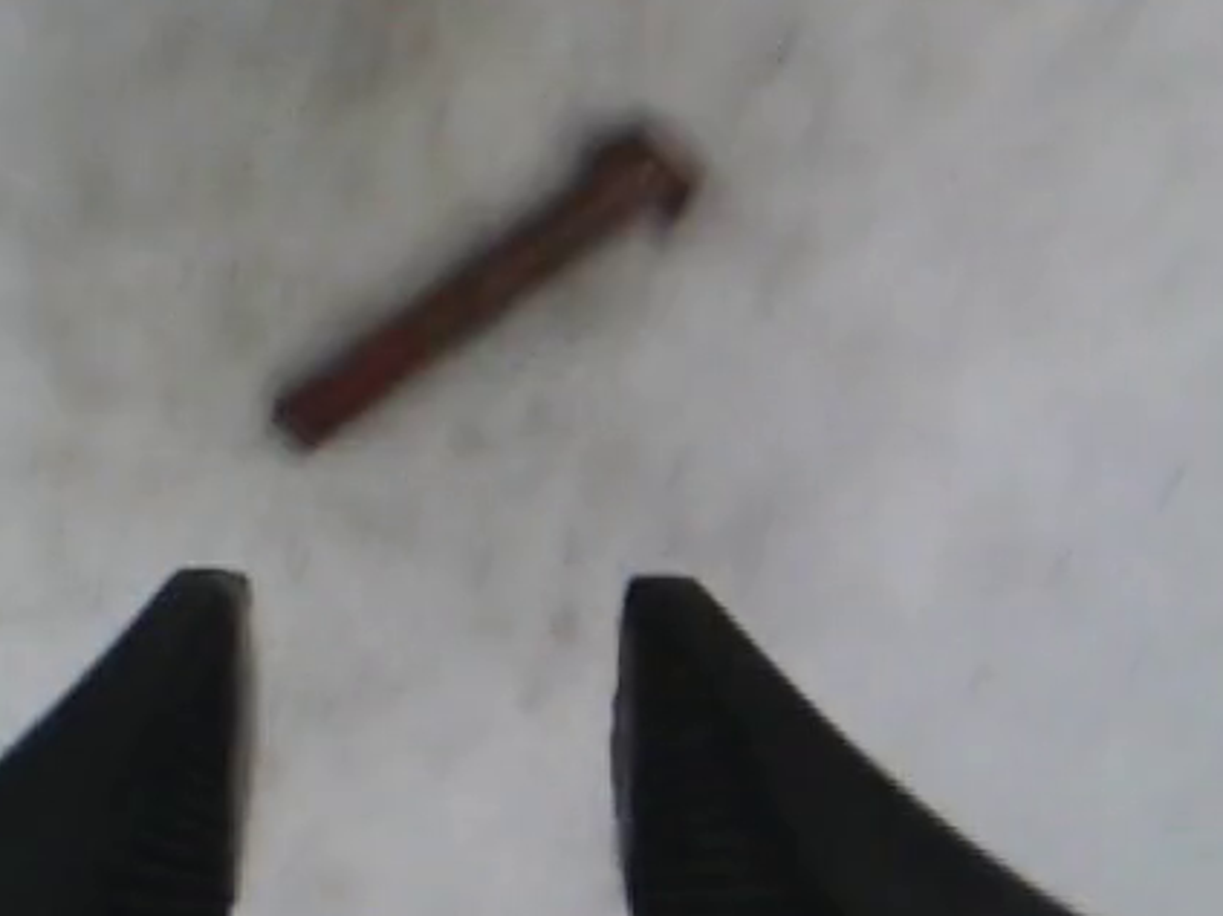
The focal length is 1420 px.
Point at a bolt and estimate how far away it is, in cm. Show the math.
Position in the image: (481, 287)
Endpoints: (273, 407), (679, 151)
Apparent size = sqrt((679 - 273)^2 + (407 - 151)^2) = 480 px
True size ≈ 8.4 cm
Depth = focal length * true size / apparent size = 1420 * 8.4 / 480 = 24.9 cm
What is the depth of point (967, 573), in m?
0.252
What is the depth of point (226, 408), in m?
0.226
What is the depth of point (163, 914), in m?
0.088
